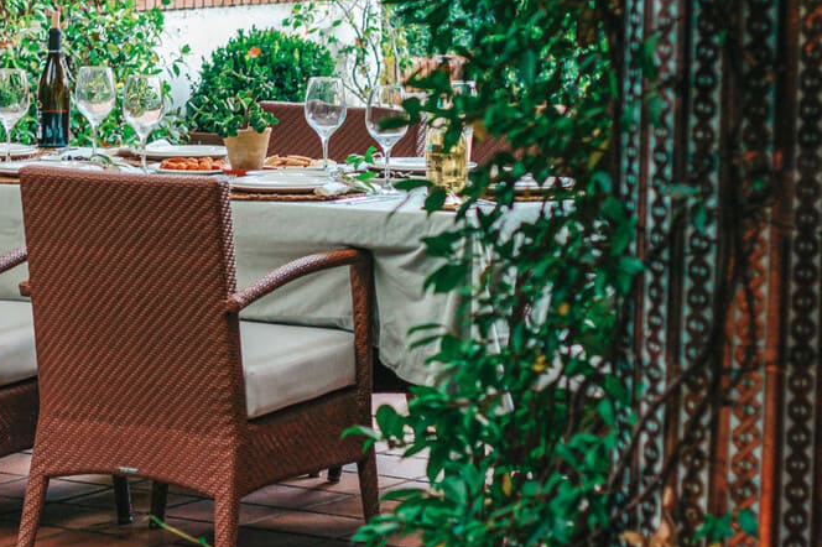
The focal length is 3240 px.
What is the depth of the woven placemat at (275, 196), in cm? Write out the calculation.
Edges: (232, 198), (332, 199)
True size ~ 24.0 cm
Size in pixels = sqrt((332 - 232)**2 + (199 - 198)**2) = 100 px
Depth = focal length * true size / size in pixels = 3240 * 24.0 / 100 = 777.6 cm
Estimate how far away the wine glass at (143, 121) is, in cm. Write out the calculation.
Edges: (143, 74), (143, 170)
True size ~ 25.0 cm
Size in pixels = 170 - 74 = 96 px
Depth = focal length * true size / size in pixels = 3240 * 25.0 / 96 = 843.8 cm
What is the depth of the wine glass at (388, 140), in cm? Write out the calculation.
Edges: (372, 89), (389, 186)
True size ~ 25.8 cm
Size in pixels = sqrt((389 - 372)**2 + (186 - 89)**2) = 98 px
Depth = focal length * true size / size in pixels = 3240 * 25.8 / 98 = 853.0 cm
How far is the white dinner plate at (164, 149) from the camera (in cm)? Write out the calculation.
Edges: (115, 153), (225, 147)
True size ~ 30.8 cm
Size in pixels = sqrt((225 - 115)**2 + (153 - 147)**2) = 110 px
Depth = focal length * true size / size in pixels = 3240 * 30.8 / 110 = 907.2 cm
